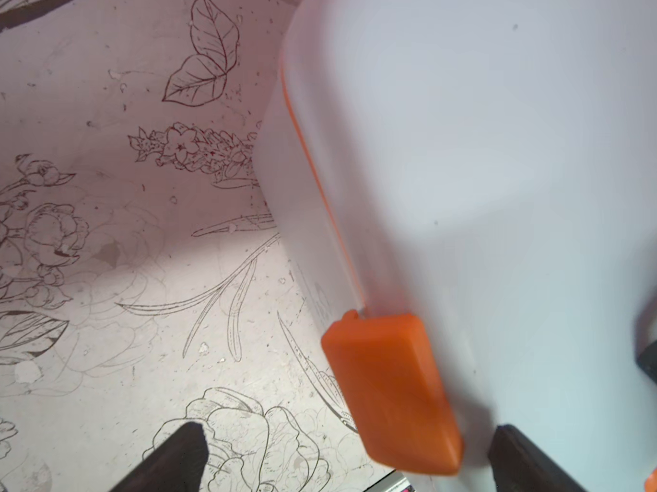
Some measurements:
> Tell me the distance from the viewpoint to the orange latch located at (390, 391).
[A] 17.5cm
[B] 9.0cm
B
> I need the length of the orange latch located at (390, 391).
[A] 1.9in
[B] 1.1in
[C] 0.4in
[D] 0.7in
A
